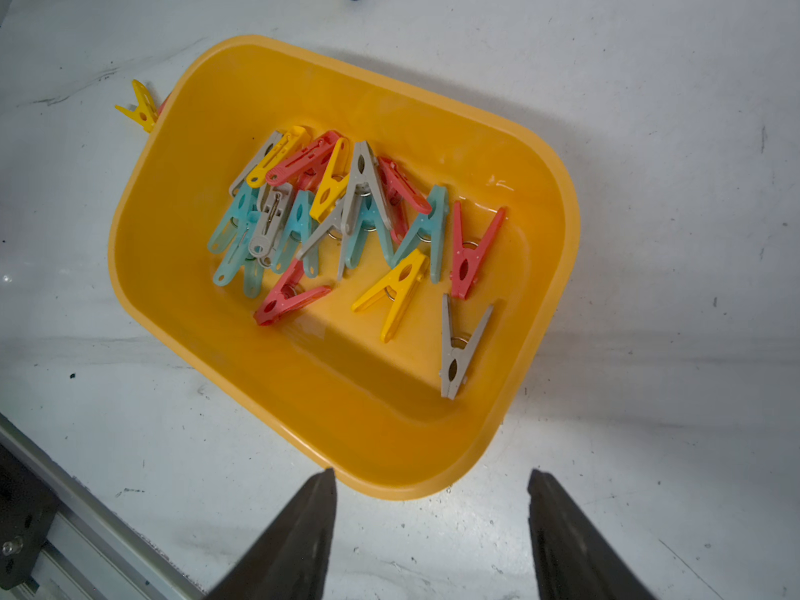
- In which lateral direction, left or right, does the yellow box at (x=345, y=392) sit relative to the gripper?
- Left.
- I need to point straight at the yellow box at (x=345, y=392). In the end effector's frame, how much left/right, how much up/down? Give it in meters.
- 0.057 metres left / 0.054 metres down.
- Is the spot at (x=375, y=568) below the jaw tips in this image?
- Yes.
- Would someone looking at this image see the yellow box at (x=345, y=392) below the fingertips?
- No.
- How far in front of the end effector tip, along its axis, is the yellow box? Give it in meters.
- 0.101 metres.
